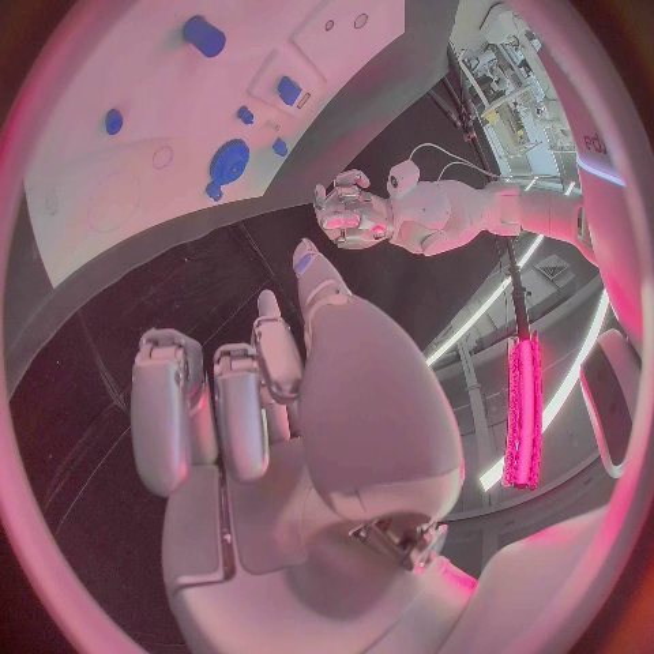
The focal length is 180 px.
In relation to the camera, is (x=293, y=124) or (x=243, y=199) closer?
(x=293, y=124)

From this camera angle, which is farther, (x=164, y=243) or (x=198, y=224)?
(x=198, y=224)

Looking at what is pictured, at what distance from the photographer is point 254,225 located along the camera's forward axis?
91.6cm

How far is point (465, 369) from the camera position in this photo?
6.791ft

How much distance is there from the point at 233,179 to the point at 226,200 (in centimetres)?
7.7

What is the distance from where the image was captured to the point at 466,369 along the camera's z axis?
205.9 cm

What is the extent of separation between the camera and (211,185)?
8.13 inches

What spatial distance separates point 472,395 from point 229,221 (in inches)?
110.43

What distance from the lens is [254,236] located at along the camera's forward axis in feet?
3.07

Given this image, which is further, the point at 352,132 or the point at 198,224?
the point at 352,132

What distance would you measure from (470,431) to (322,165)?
9.967ft

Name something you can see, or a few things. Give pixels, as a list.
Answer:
- board (164, 111)

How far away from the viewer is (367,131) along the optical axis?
0.43m

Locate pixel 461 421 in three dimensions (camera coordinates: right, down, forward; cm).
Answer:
(204.2, 109.8, 207.8)

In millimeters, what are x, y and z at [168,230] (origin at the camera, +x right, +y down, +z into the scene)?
(-225, -114, 203)

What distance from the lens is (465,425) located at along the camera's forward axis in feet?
6.64

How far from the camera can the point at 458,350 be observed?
2.27 metres

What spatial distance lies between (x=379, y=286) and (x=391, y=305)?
13.0 centimetres
